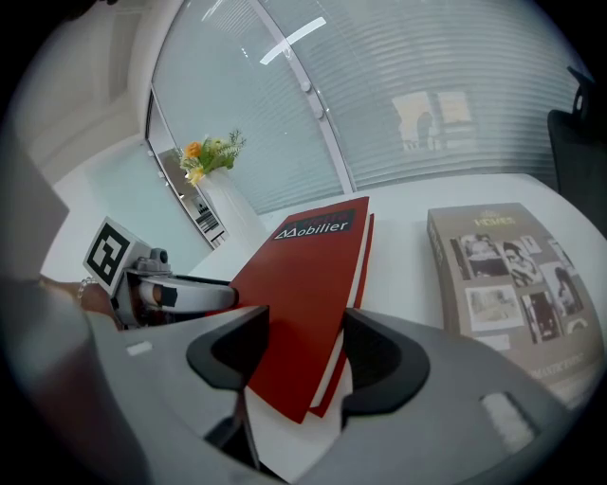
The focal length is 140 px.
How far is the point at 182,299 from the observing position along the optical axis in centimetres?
9.9

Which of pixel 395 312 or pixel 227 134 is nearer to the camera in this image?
pixel 395 312

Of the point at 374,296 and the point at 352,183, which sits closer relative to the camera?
the point at 374,296

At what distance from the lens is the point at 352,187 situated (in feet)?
1.553

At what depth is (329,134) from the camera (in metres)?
0.392

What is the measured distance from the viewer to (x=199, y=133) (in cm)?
61.2

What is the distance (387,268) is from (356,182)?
0.373 meters

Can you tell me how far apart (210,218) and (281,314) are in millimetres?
2478

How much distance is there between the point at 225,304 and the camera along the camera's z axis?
0.122 meters

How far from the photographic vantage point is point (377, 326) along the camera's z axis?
0.067 meters

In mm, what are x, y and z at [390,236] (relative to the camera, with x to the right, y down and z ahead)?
(154, -3, 236)

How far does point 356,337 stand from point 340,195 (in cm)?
47.6

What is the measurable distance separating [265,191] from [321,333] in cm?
68.4

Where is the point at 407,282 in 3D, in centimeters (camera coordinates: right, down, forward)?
(13.2, 5.8, 15.7)

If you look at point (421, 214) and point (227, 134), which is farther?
point (227, 134)

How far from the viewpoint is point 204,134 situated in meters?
0.605

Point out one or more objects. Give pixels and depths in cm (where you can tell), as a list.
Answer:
- grey book [512,283]
- red book [304,276]: 13.5 cm

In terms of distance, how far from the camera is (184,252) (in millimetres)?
1511
